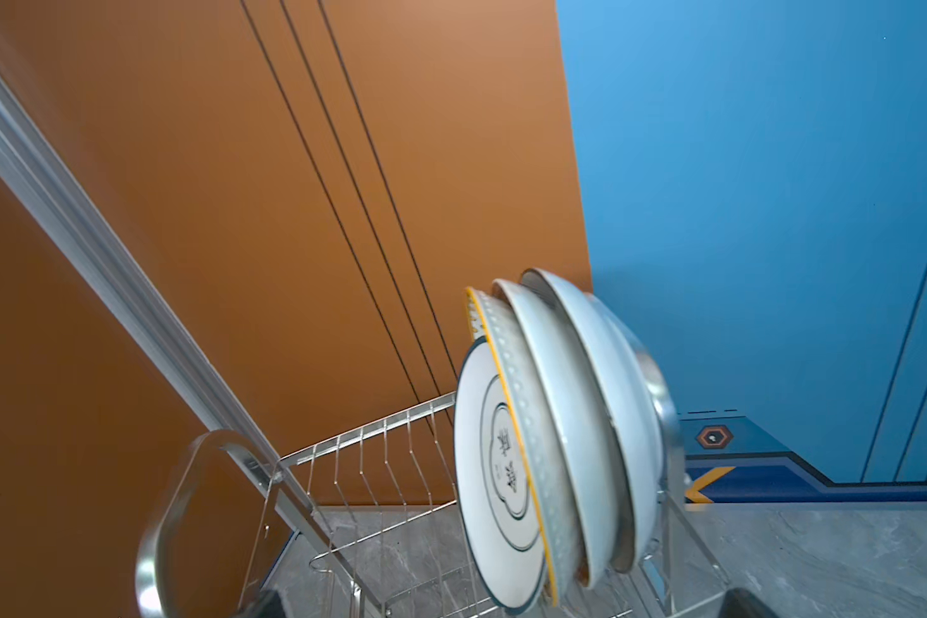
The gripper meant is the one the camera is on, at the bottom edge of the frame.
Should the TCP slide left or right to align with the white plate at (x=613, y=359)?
Right
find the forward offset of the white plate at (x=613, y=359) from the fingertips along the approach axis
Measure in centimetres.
14.0 centimeters
